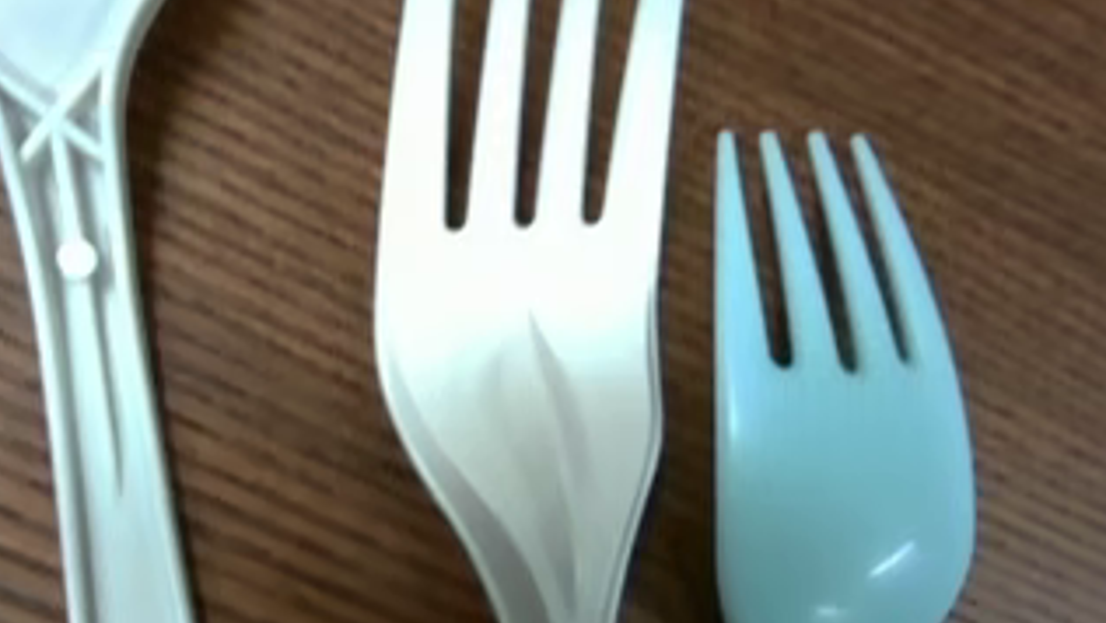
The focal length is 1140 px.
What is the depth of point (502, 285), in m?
0.102
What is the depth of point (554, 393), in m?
0.102
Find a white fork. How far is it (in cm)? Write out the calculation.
Position in the image: (509, 302)
Edge pixels: (405, 442), (656, 457)
Size in the image = sqrt((656 - 405)^2 + (457 - 442)^2) = 251 px
True size ≈ 2.3 cm
Depth = focal length * true size / size in the image = 1140 * 2.3 / 251 = 10.4 cm
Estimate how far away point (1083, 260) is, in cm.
12.0
